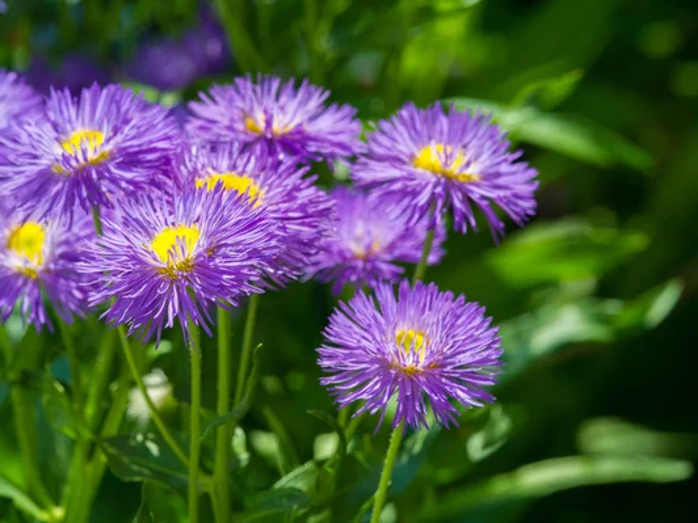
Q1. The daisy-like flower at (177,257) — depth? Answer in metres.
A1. 0.362

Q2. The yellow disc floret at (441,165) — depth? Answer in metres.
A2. 0.410

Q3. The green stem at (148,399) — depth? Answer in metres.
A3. 0.404

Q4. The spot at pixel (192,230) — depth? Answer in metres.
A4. 0.371

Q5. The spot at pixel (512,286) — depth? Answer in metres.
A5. 0.589

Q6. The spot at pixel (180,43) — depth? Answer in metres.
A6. 0.604

